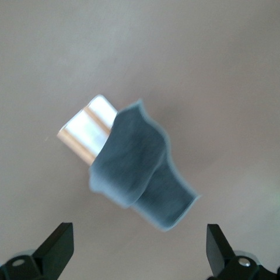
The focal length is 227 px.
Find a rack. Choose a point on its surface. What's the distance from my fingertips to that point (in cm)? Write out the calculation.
Where the fingertips would meet: pixel (141, 227), depth ≈ 16.4 cm
Rack: pixel (86, 131), depth ≈ 43.9 cm
Forward = object depth - fingertip depth = 43.9 - 16.4 = 27.5 cm
Right of the fingertips ≈ -12.4 cm
Down from the fingertips ≈ -8.4 cm
Distance = √(forward² + right² + down²) = √(27.5² + (-12.4)² + (-8.4)²) = 31.3 cm
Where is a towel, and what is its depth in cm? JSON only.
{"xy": [137, 170], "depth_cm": 35.7}
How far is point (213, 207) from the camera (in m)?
0.552
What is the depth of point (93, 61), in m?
0.418
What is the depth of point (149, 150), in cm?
37.5
